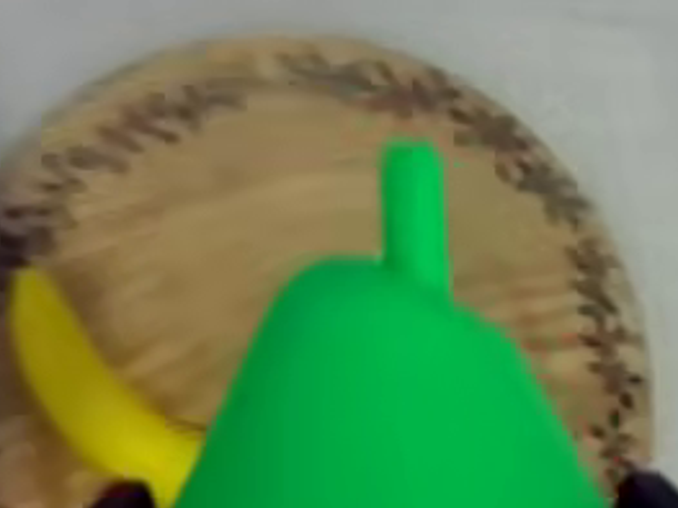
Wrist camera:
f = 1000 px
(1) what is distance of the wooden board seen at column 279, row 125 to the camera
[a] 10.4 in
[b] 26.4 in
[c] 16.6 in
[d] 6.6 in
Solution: c
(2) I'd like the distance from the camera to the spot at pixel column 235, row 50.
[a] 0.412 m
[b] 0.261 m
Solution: a
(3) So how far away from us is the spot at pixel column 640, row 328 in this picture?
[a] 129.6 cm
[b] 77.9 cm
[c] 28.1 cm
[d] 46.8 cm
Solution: d
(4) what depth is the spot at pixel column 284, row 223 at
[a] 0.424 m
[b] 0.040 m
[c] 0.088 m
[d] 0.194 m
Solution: a
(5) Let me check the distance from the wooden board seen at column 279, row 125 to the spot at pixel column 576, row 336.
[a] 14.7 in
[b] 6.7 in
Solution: b
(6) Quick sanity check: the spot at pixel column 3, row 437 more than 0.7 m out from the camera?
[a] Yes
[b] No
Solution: b
